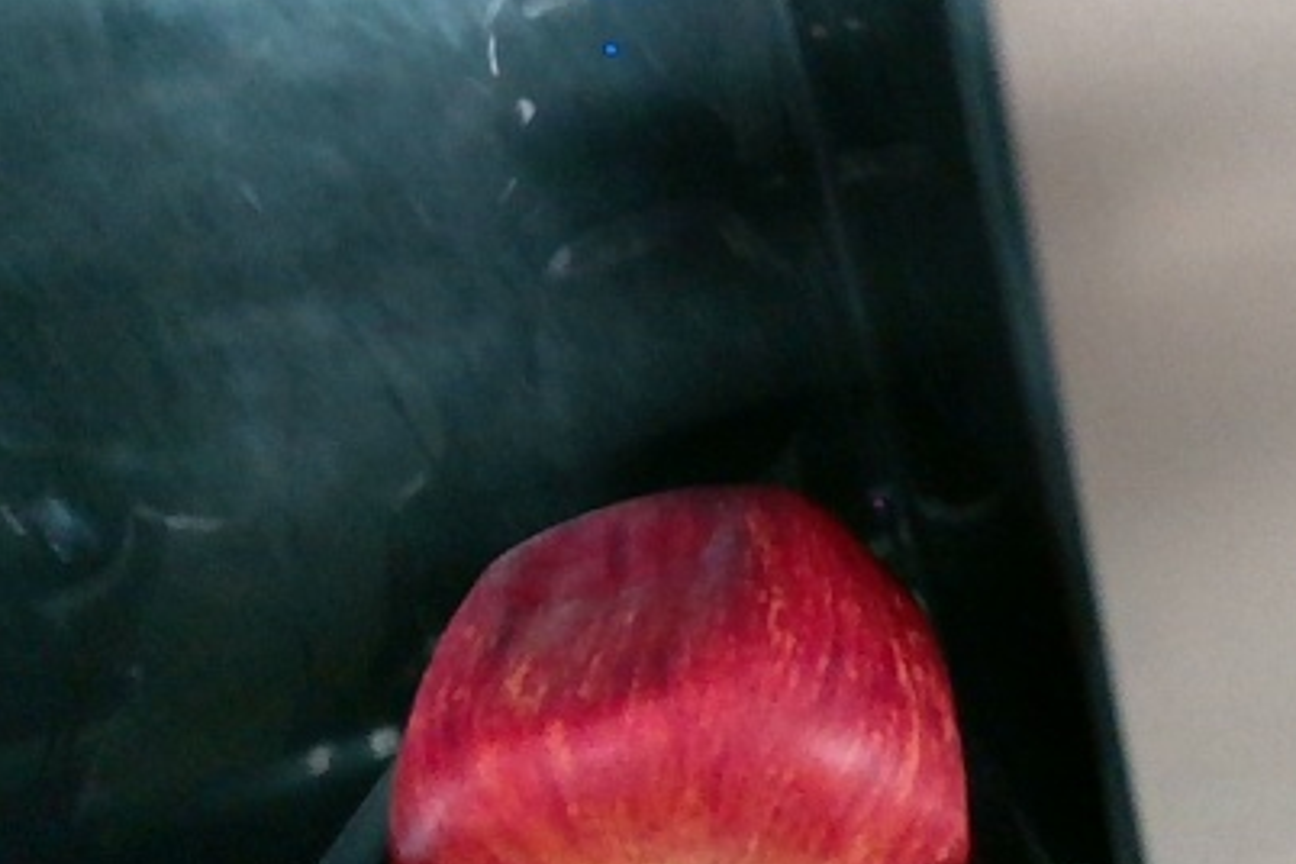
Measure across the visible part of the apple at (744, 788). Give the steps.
Actual span: about 5.7 cm
Opposite edges: (394, 788), (965, 788)
Apparent span = 965 - 394 = 571 px
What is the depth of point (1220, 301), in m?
0.230
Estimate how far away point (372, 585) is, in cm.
22.9
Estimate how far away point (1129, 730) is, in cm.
25.6
